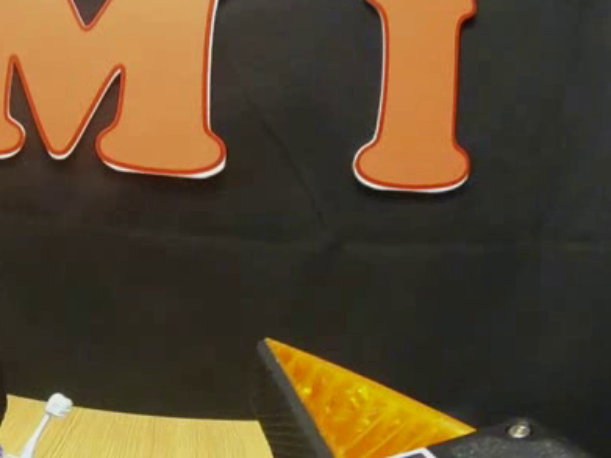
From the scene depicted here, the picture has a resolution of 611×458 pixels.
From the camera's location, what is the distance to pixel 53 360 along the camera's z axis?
57.1cm

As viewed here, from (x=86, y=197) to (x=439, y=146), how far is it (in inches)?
16.68

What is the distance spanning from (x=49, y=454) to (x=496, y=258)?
23.39 inches

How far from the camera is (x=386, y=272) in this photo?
0.61 meters

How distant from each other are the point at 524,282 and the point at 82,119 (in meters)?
0.62

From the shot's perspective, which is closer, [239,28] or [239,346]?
[239,28]

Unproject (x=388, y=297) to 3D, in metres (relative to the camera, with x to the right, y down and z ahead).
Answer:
(0.108, 0.098, 0.616)

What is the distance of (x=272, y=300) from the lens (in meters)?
0.59

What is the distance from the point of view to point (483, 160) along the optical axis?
595 millimetres

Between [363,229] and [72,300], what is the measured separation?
36.1 centimetres

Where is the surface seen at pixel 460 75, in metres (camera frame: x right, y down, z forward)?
(0.204, -0.195, 0.573)

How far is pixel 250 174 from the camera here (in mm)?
553

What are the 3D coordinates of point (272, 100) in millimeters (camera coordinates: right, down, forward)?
(-33, -160, 539)

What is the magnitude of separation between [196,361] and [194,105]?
35.5 centimetres

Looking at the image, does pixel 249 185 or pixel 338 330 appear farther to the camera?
pixel 338 330

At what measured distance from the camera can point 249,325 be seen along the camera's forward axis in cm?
59.8

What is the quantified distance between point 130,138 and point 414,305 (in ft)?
1.38

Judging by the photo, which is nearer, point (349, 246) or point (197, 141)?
point (197, 141)

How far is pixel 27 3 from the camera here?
46.7 centimetres

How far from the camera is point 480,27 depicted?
570mm

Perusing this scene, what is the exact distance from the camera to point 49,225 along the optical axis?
1.743ft
